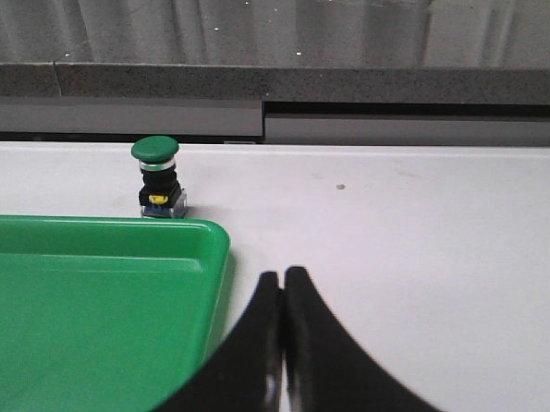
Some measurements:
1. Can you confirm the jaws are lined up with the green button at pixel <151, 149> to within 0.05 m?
Nope.
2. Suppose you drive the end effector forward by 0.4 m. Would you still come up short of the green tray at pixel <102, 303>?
Nope.
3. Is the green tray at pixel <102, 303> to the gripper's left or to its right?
Left.
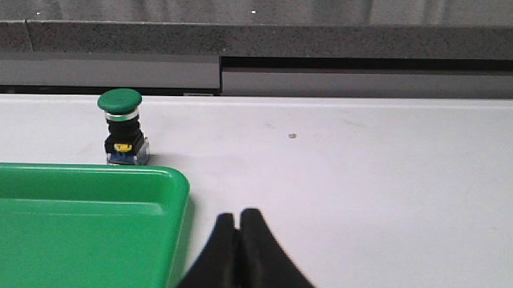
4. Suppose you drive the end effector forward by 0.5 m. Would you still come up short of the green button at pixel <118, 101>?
Nope.
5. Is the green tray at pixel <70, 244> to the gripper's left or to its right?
Left.
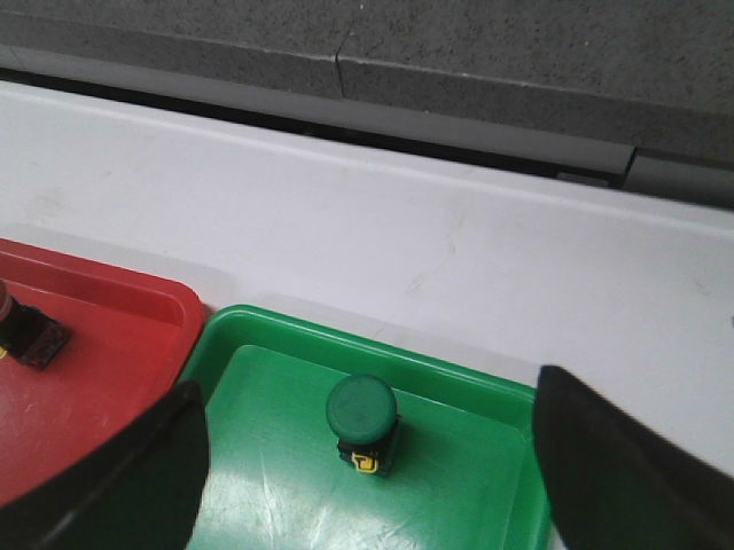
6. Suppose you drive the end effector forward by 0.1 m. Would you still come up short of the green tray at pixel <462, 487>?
Yep.
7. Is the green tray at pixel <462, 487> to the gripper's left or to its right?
Right.
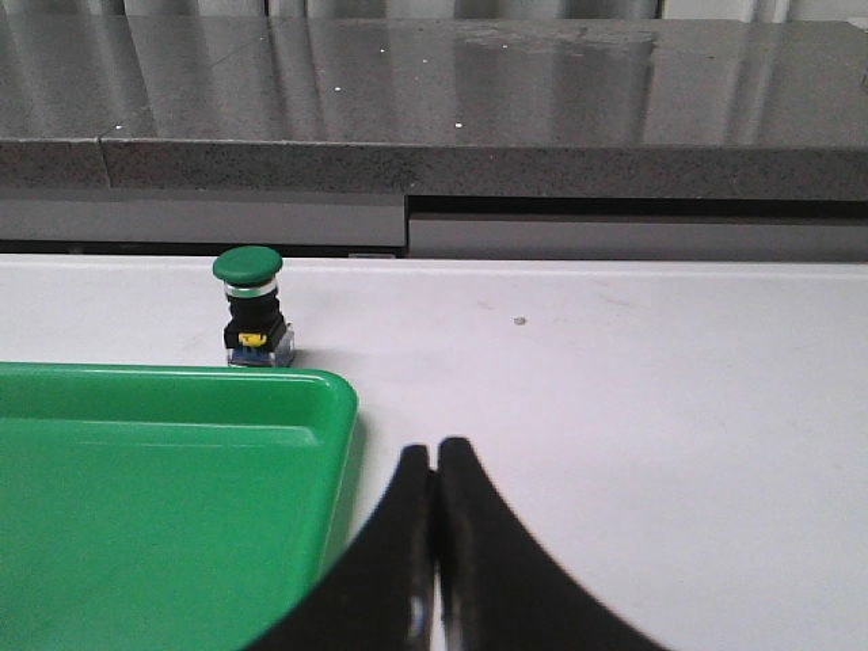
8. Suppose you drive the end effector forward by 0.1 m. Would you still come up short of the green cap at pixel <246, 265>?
Yep.
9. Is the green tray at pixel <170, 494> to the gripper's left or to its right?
Left.
